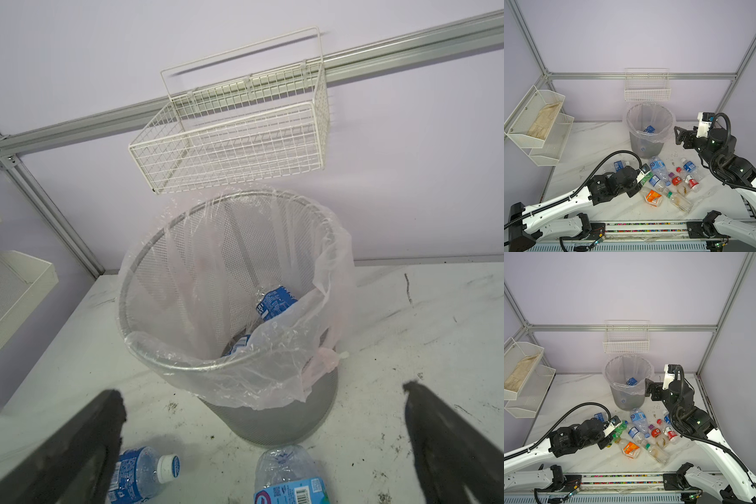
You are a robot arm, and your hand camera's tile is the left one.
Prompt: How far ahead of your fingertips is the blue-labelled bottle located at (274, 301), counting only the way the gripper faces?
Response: 0.321 meters

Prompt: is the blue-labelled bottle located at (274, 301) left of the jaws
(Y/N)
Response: N

